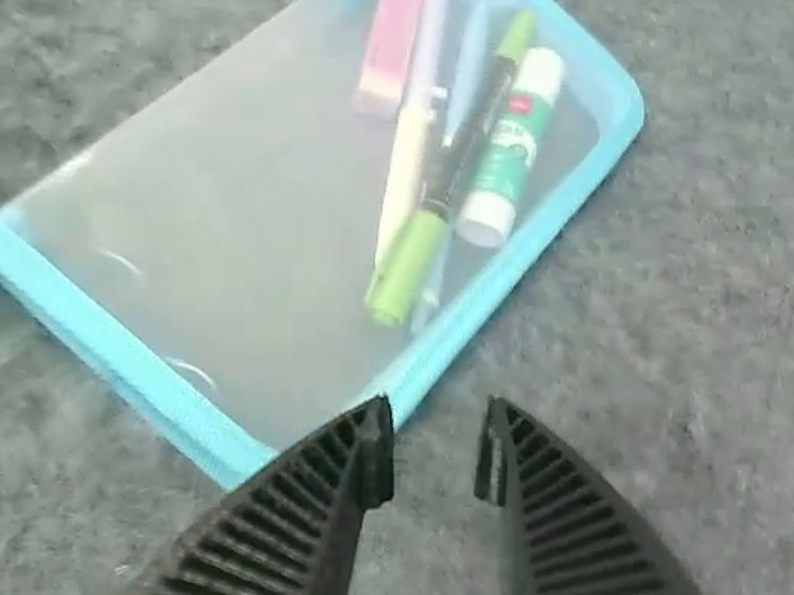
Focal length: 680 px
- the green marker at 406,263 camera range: 24.5 centimeters
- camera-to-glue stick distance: 26.1 centimeters
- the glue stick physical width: 1.9 centimeters
